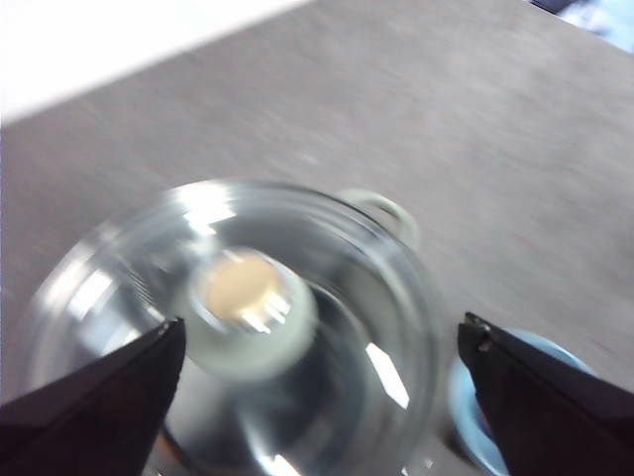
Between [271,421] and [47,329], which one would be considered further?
[271,421]

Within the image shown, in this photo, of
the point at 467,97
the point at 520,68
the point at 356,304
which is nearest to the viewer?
the point at 356,304

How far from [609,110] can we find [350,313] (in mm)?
519

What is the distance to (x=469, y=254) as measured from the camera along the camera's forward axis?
47.8cm

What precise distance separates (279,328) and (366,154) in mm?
363

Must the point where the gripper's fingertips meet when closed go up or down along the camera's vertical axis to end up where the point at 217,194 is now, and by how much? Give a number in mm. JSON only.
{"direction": "up", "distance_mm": 59}

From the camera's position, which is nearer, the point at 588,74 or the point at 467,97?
the point at 467,97

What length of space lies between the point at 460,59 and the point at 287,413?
1.895 ft

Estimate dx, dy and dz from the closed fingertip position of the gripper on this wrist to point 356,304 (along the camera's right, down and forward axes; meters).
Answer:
(0.026, 0.027, 0.233)

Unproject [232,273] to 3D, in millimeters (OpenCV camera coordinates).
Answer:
(-47, 18, 228)

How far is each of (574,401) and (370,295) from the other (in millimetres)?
260

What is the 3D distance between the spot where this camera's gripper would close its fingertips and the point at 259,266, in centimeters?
10.5

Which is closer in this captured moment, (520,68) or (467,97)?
(467,97)

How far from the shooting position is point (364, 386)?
13.34 inches

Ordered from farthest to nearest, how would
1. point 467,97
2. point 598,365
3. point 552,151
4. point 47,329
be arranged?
1. point 467,97
2. point 552,151
3. point 598,365
4. point 47,329

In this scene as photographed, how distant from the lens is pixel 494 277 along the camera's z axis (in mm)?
463

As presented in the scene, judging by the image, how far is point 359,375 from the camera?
13.69 inches

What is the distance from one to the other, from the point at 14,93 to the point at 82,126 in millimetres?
88

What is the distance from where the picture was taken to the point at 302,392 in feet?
1.152

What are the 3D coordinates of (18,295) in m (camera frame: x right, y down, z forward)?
(-0.285, 0.053, 0.421)

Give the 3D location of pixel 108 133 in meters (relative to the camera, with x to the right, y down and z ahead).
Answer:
(-0.260, -0.127, 0.545)

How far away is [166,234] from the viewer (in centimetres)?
30.4

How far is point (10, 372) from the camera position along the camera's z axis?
38.1 centimetres

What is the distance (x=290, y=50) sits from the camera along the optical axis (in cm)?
67.1

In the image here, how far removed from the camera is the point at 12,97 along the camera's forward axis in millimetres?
541

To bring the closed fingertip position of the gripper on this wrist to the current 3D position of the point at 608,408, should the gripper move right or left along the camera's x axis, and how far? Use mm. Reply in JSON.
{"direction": "right", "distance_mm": 51}

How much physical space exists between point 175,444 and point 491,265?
340 mm
